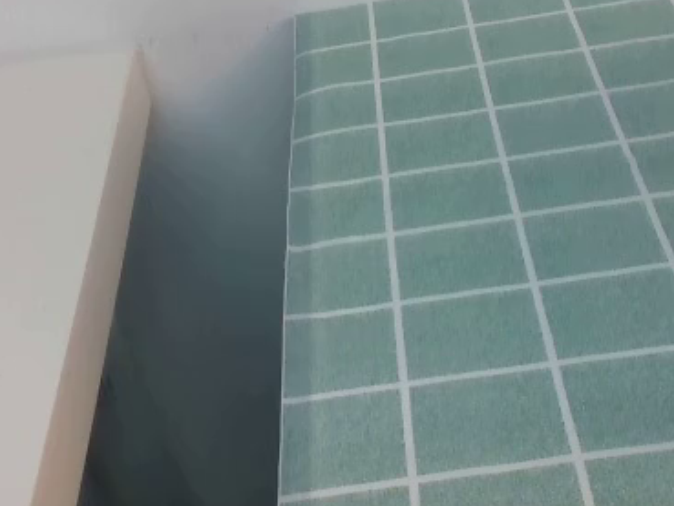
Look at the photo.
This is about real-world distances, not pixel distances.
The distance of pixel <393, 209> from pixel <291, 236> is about 0.043 m.
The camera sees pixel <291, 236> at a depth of 0.450 m.
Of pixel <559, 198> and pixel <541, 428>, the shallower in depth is pixel <541, 428>.
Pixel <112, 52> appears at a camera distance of 0.636 m.
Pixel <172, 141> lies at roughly 0.671 m from the camera.
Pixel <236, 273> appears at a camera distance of 0.726 m.
